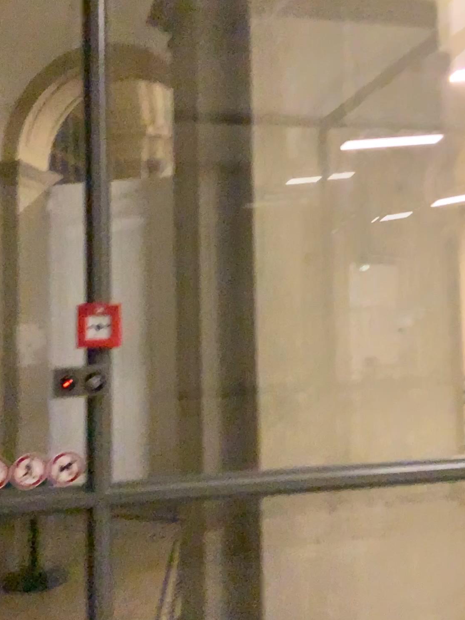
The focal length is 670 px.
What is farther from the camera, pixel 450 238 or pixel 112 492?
pixel 450 238

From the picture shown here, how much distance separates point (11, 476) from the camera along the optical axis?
1946mm

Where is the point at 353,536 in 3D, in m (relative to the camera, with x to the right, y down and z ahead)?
(0.48, 0.90, 2.70)

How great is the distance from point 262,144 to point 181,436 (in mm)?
1235

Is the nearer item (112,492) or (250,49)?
(112,492)

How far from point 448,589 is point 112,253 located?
2.05 m

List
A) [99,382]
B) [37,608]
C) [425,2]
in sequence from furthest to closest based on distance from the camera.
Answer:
[37,608], [425,2], [99,382]

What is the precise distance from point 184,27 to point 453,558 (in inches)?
101

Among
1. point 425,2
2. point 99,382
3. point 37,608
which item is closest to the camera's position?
point 99,382

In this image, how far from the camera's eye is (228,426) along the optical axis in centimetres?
274

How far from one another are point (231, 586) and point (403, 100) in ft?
6.99

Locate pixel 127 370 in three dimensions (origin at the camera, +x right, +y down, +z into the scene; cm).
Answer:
(-33, 19, 208)

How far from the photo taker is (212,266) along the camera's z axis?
2.74 metres

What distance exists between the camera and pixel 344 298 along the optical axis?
272 cm

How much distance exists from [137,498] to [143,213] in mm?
898

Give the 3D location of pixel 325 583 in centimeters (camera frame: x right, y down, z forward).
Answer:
(36, 107, 267)

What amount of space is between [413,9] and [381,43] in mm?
227

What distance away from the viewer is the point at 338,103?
2.74m

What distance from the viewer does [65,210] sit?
6.83ft

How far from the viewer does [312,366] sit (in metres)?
2.68

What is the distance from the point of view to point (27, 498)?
195 centimetres

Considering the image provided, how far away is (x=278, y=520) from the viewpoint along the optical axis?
263cm
